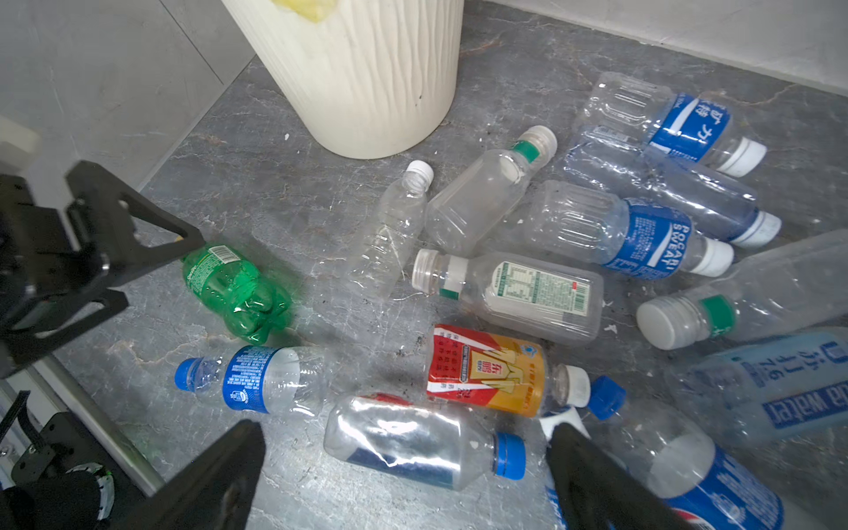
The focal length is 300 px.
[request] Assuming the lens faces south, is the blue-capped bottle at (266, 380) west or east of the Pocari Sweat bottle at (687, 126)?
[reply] east
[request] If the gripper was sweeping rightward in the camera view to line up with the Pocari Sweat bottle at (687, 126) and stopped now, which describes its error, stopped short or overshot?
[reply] stopped short
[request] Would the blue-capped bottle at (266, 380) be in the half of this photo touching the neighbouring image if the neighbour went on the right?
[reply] no
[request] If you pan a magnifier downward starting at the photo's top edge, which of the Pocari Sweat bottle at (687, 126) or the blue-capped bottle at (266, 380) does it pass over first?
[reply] the Pocari Sweat bottle
